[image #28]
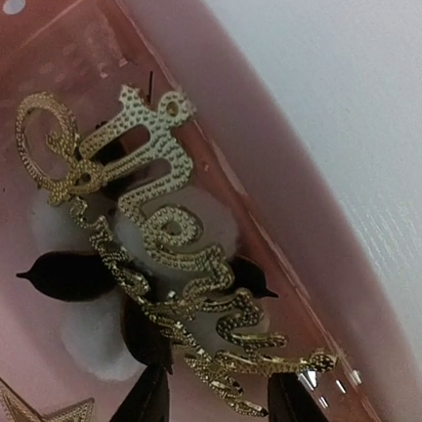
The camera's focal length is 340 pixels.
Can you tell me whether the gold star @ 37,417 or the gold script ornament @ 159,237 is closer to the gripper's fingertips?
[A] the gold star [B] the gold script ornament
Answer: B
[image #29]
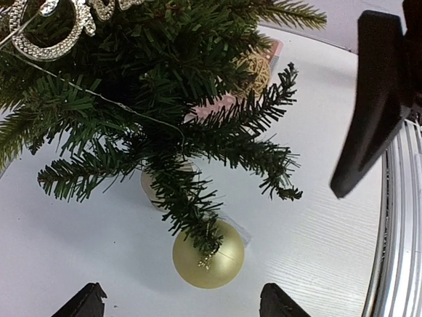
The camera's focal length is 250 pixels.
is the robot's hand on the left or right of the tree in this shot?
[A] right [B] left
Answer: A
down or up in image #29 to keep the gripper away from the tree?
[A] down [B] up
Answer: A
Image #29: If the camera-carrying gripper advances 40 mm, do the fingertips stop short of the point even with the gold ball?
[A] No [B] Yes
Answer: B
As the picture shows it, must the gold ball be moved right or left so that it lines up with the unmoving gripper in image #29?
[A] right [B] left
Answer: B
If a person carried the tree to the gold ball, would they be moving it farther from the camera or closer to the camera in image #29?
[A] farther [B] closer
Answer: A
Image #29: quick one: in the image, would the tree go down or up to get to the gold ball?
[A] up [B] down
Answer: B
